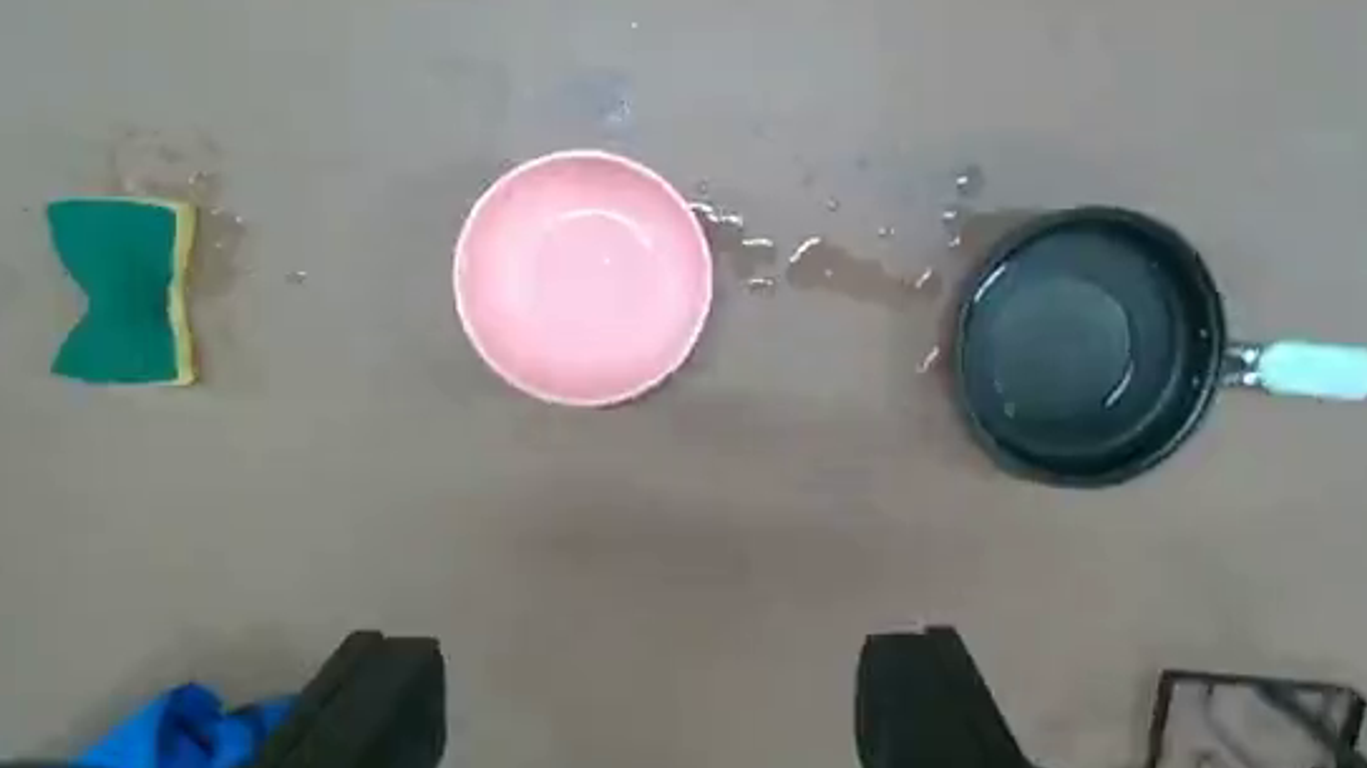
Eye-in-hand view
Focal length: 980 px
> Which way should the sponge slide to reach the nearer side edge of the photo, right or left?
left
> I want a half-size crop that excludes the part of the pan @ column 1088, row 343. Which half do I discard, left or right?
right
